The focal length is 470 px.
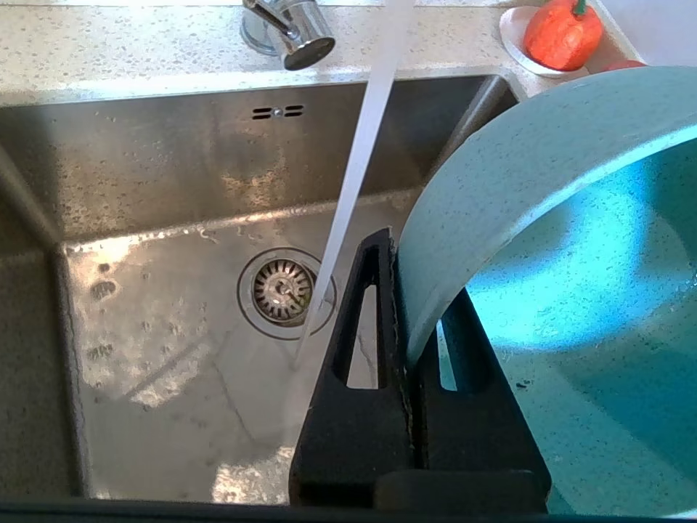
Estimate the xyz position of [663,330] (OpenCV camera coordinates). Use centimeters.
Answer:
(12.0, 2.6, 17.7)

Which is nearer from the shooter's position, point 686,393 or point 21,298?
point 686,393

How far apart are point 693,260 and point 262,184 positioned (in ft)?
1.382

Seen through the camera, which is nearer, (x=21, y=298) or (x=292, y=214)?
(x=21, y=298)

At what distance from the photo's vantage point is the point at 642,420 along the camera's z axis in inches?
6.76

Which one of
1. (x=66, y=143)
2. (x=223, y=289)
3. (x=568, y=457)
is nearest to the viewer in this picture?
(x=568, y=457)

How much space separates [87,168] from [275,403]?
0.941 feet

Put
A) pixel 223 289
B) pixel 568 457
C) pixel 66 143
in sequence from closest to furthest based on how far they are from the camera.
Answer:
pixel 568 457
pixel 66 143
pixel 223 289

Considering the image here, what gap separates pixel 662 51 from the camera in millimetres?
494

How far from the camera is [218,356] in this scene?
49.4 cm

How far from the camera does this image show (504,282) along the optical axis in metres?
0.176

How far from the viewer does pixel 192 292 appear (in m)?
0.513

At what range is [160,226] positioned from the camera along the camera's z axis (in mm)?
528

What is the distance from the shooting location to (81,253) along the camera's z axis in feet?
1.646

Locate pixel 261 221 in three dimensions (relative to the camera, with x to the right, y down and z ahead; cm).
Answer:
(-10.3, -4.7, 56.5)

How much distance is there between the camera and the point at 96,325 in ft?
1.564

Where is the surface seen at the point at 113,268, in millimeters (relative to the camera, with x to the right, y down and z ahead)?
(-251, 7, 504)

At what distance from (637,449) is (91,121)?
0.417 m

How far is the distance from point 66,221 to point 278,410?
286 mm

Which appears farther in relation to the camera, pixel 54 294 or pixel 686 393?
pixel 54 294

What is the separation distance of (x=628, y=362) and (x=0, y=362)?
0.383 meters

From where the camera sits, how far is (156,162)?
442 mm

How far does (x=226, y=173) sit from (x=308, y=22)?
19.0 cm
